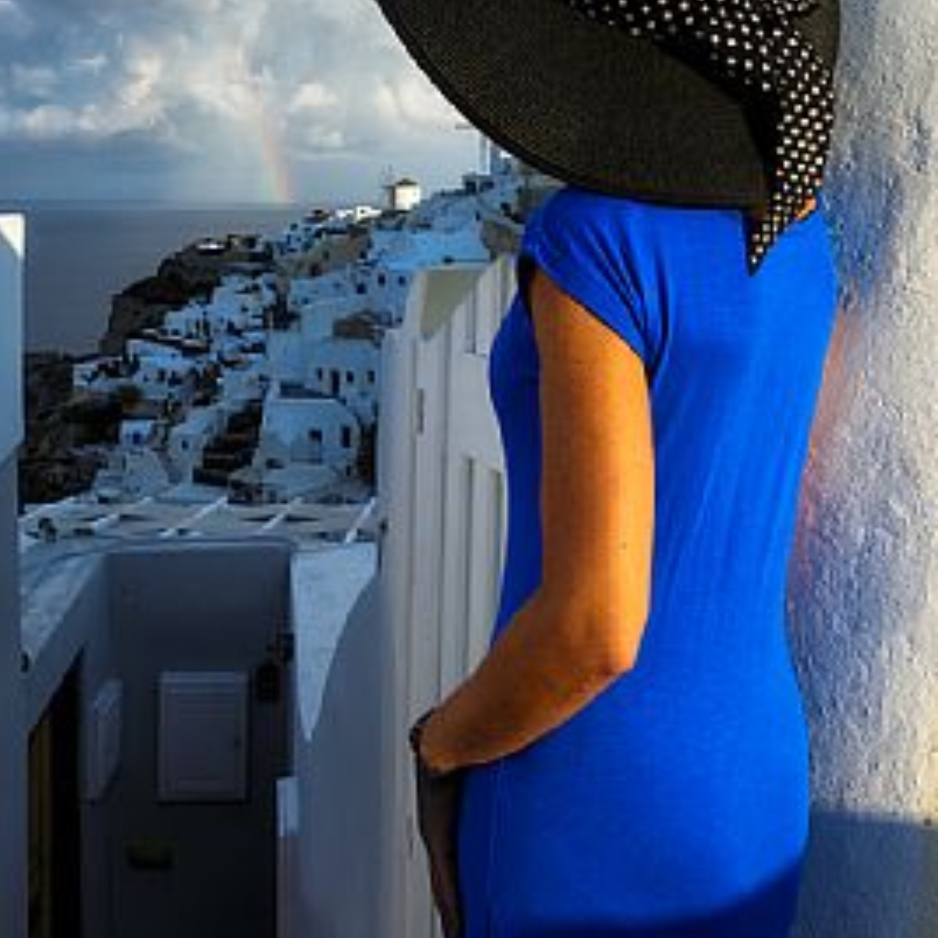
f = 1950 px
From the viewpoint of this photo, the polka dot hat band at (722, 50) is 1.71 meters away.
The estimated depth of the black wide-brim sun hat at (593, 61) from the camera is 1.71 meters.
